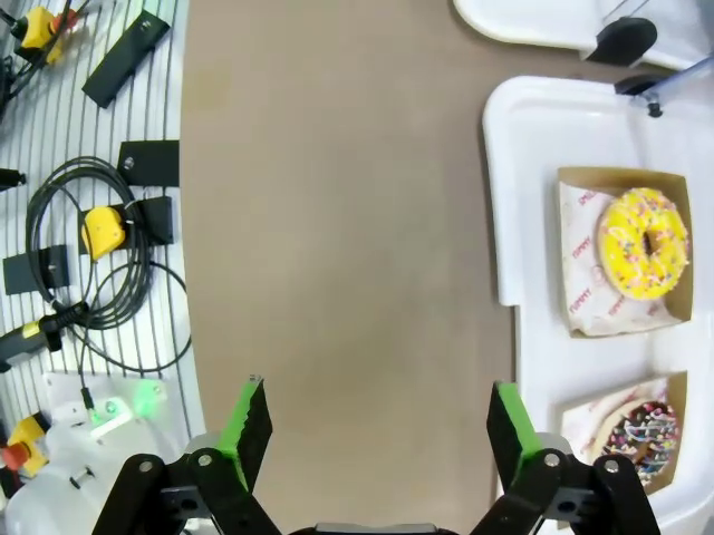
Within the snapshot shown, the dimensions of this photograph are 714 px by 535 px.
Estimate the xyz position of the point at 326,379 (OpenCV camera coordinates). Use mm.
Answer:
(-26, 85, 323)

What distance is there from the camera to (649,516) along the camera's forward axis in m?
0.060

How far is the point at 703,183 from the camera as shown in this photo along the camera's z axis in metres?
0.295

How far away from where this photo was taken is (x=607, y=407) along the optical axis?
1.010ft

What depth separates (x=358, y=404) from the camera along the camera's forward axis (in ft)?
1.060

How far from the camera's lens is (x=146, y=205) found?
0.451 metres

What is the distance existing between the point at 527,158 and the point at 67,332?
60.3cm

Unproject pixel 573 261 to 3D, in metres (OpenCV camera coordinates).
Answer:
(0.177, -0.012, 0.300)

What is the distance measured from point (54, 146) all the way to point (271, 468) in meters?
0.550

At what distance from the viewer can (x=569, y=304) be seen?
0.295 metres

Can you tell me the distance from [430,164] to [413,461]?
251 millimetres

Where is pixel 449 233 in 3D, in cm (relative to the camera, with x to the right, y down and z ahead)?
(7.2, -3.3, 31.2)

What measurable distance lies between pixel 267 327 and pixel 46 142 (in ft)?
1.639

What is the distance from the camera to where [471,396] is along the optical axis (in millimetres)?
319

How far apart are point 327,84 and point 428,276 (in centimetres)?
17.9

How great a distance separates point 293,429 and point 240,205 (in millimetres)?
193

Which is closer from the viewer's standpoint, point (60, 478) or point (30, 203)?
point (60, 478)

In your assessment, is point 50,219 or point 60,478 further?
point 50,219

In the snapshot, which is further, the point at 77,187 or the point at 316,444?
the point at 77,187

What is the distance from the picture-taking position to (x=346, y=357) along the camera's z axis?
12.64 inches

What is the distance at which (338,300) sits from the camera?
319 mm
